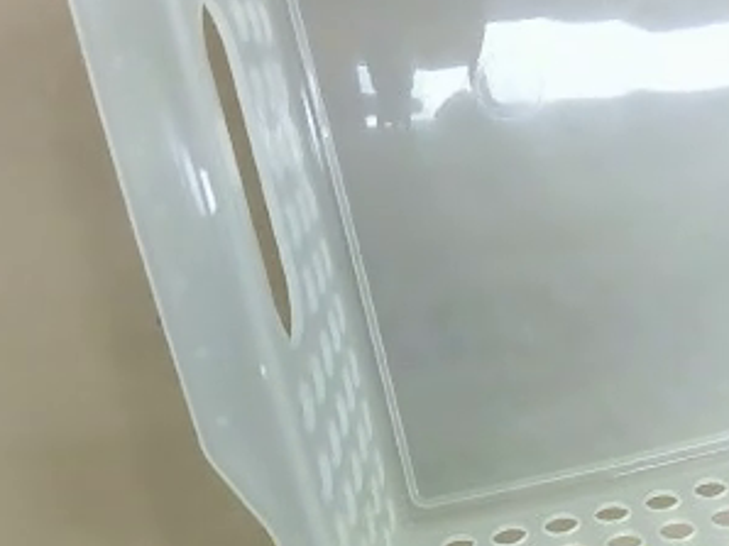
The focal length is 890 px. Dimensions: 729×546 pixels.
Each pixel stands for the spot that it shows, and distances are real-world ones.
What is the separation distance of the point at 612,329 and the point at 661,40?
0.066 m

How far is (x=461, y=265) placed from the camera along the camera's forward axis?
0.194 m

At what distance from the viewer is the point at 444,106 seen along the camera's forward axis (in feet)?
0.609

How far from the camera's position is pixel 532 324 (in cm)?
19.7

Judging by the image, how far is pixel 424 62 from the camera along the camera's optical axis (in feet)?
0.601

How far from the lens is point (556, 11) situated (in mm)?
180

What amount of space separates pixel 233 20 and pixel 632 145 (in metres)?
0.089

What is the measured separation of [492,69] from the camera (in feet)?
0.602

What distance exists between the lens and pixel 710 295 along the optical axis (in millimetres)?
195

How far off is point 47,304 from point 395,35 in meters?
0.100

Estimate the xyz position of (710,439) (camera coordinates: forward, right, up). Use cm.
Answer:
(20.3, 8.5, -3.9)

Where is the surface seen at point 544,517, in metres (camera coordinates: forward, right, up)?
(0.197, 0.042, -0.056)

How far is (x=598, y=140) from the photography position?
18.7cm

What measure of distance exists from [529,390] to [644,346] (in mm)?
29

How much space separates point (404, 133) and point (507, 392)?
64 mm

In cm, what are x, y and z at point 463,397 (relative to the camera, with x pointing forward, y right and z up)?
(20.1, 2.3, -2.8)

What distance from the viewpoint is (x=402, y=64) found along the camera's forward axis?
183mm
